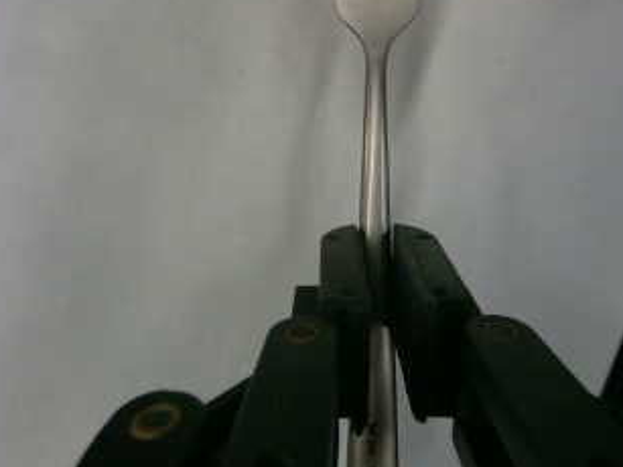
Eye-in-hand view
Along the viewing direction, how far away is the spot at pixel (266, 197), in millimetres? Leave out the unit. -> 141
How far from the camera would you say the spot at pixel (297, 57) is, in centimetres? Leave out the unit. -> 14.0
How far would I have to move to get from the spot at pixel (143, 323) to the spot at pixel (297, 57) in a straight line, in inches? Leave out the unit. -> 3.9
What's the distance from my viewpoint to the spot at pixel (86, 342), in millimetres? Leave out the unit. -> 145
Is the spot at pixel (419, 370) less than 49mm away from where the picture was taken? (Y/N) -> N
